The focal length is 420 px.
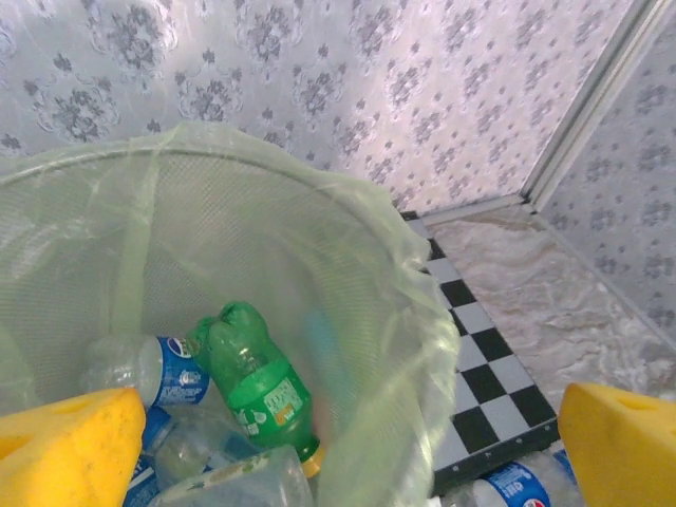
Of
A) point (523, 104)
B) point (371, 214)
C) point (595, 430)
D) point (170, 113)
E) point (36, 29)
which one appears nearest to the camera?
point (595, 430)

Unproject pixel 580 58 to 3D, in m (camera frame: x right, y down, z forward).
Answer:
(0.355, -0.292, 0.612)

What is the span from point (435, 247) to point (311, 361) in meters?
0.30

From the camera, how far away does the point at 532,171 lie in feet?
2.59

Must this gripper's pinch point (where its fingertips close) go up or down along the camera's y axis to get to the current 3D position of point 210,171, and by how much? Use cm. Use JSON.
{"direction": "up", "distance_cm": 8.9}

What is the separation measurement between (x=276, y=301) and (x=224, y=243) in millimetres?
66

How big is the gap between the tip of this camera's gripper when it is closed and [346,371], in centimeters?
22.2

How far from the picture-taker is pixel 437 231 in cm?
67.8

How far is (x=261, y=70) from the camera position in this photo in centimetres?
40.8

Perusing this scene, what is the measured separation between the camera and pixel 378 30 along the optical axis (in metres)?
0.43

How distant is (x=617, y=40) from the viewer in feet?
1.99

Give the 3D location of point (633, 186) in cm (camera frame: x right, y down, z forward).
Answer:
(47.0, -11.0, 66.5)

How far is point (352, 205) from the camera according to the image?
242 millimetres

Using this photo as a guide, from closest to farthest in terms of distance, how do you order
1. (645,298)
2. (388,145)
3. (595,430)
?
(595,430)
(388,145)
(645,298)

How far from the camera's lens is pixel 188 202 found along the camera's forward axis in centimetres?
28.2

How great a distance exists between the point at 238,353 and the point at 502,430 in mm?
287

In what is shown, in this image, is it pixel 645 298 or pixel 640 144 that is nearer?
pixel 640 144

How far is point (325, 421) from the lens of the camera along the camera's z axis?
0.35 metres

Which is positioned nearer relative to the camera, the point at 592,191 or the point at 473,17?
the point at 473,17

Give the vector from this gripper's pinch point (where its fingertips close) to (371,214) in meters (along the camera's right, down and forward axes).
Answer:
(0.014, -0.057, 0.137)

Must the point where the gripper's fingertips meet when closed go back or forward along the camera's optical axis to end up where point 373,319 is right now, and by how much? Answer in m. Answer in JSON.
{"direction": "forward", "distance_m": 0.169}

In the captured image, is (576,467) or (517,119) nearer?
(576,467)

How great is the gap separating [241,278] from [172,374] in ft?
0.32

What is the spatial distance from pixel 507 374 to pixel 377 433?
1.124ft

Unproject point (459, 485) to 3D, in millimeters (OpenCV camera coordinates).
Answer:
(110, 217, 386)

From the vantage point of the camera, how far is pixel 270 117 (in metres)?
0.45

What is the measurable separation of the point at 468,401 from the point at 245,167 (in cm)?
33.8
